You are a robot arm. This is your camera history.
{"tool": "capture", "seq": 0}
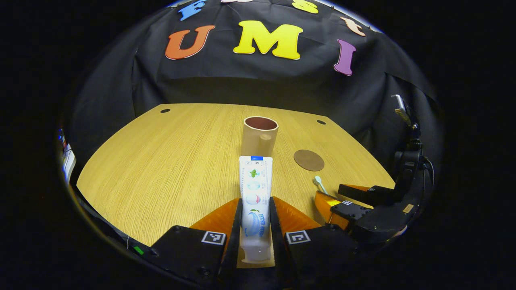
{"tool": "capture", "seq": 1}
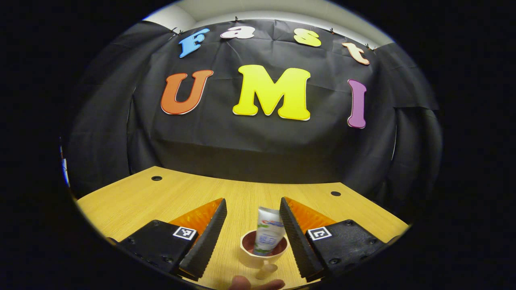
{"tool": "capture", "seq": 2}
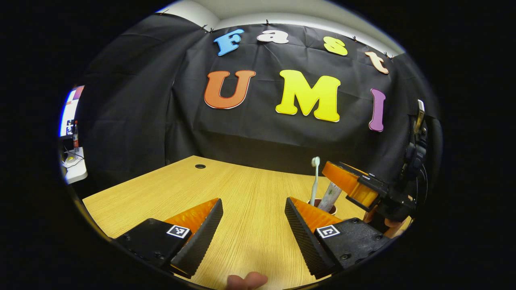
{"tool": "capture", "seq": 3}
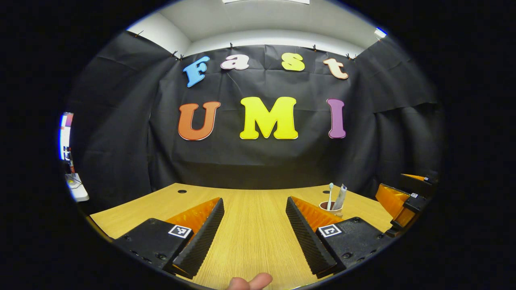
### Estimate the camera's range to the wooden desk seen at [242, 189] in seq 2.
It's 40.3cm away.

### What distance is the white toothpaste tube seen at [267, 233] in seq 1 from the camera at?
Roughly 12.4cm.

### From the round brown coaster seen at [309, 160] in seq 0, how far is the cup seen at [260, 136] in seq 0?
About 17.3cm, straight-line.

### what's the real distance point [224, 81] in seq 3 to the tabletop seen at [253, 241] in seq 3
The distance is about 72.5cm.

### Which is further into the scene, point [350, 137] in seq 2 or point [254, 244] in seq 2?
Point [350, 137] in seq 2 is further away.

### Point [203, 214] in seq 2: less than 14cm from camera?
Yes.

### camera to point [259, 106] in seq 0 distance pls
I'd estimate 66.8cm.

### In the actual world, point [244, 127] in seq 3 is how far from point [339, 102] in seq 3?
roughly 51.0cm

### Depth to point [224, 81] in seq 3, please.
Roughly 54.1cm from the viewpoint.

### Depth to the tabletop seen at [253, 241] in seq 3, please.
Estimated at 24.9cm.

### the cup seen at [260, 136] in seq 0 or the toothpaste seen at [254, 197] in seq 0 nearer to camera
The toothpaste is the nearer one.

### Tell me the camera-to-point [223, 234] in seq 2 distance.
About 19.7cm from the camera.

